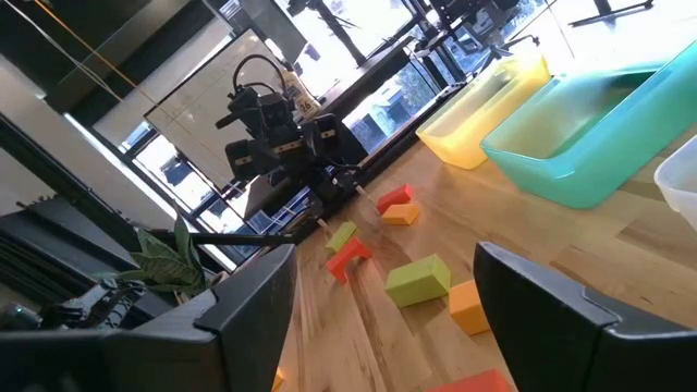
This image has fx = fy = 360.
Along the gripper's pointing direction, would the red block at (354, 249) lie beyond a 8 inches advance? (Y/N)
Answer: Y
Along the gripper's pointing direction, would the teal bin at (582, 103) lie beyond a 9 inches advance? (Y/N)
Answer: Y
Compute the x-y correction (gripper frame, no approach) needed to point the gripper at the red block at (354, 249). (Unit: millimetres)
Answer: Left 13 millimetres, down 206 millimetres
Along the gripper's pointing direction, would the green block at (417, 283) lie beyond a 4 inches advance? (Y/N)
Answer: Y
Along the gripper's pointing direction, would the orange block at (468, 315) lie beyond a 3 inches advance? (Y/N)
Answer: Y
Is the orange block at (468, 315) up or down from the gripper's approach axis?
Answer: Down
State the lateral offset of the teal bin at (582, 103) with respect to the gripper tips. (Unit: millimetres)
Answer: Right 253 millimetres
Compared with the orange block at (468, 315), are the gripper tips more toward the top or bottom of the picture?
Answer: Top
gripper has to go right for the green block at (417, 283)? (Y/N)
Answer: Y
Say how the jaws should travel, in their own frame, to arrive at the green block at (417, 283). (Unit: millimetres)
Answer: Right 51 millimetres, down 148 millimetres, forward 204 millimetres
